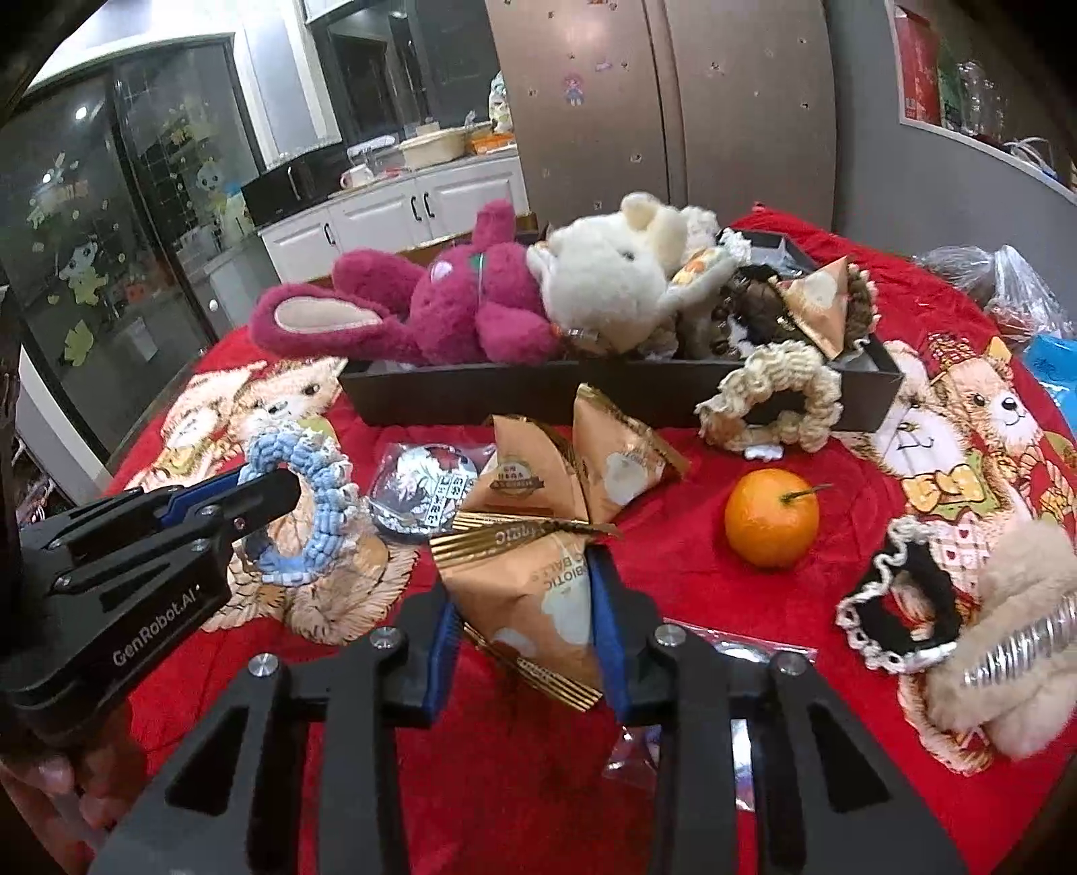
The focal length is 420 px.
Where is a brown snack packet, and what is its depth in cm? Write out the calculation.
Position in the image: (626, 457)
Opposite edges: (577, 392), (641, 493)
Size in the image = √((641 − 577)² + (493 − 392)²) = 120 px
Actual size ≈ 4.9 cm
Distance from the camera = focal length × actual size ÷ size in the image = 420 × 4.9 ÷ 120 = 17.1 cm
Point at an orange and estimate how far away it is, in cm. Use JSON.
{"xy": [772, 509], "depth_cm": 13.2}
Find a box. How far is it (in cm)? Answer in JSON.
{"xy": [659, 393], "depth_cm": 18.7}
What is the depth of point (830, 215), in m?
0.805
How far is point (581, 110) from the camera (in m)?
0.781
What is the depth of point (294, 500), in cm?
15.1
